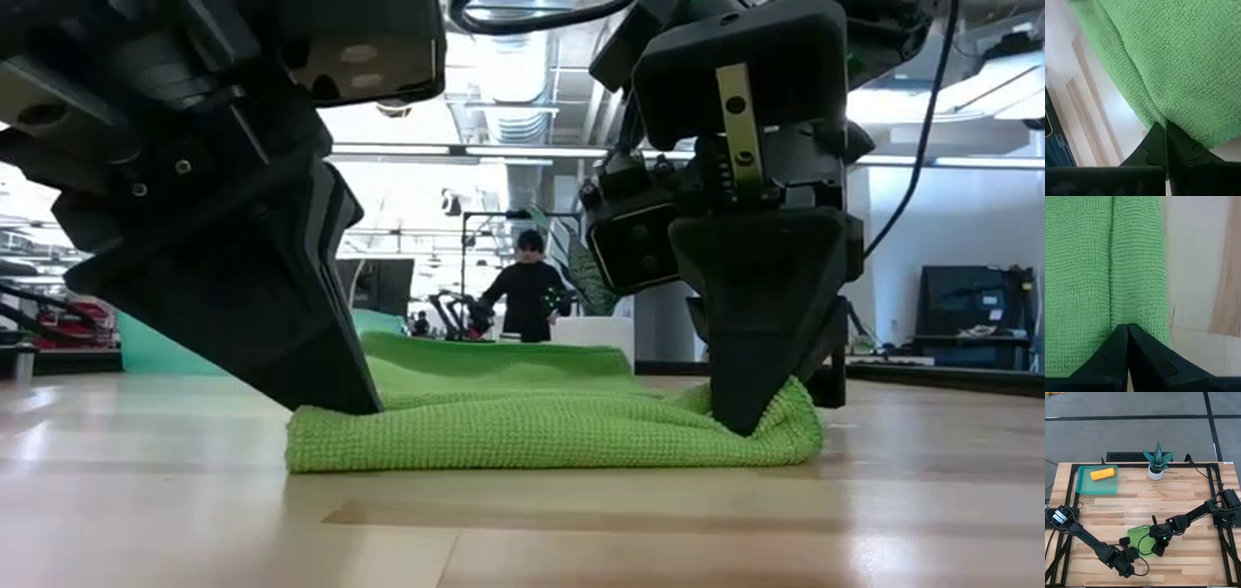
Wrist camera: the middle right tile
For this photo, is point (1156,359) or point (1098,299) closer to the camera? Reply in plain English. Closer: point (1156,359)
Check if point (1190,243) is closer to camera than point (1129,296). no
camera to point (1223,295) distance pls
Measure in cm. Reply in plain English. Depth: 13.1 cm.
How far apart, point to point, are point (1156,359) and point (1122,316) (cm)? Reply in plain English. Somewhere around 4.5 cm.
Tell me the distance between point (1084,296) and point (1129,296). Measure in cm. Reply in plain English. About 2.4 cm, straight-line.
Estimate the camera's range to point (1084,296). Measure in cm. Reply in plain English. Around 11.3 cm.
